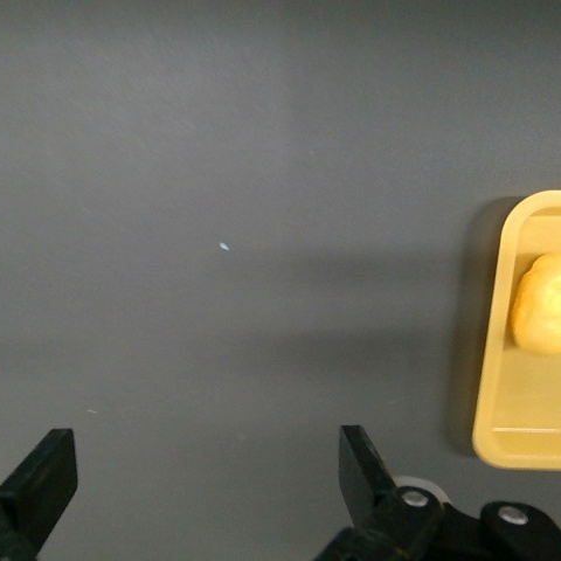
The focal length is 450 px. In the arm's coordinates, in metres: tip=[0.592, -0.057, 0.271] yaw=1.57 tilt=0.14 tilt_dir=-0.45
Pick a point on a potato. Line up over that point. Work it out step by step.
Potato: pixel (559, 292)
Spot straight below the gripper: (244, 288)
Gap right in the picture ≈ 0.261 m
Gap up in the picture ≈ 0.004 m
Picture right, in the arm's axes = (cos(yaw), sin(yaw)) = (cos(1.57), sin(1.57)) = (0.001, 1.000)
Picture up, in the arm's axes = (-sin(yaw), cos(yaw)) = (-1.000, 0.001)
Move = gap right × picture right + gap up × picture up = 0.261 × (0.001, 1.000) + 0.004 × (-1.000, 0.001) = (-0.004, 0.261) m
Target = tip + move = (0.592, -0.057) + (-0.004, 0.261) = (0.588, 0.204) m
Distance to move = √((-0.004)² + 0.261²) = 0.261 m
Lined up to begin with (within 0.02 m)? 0.261 ≥ 0.02, so no
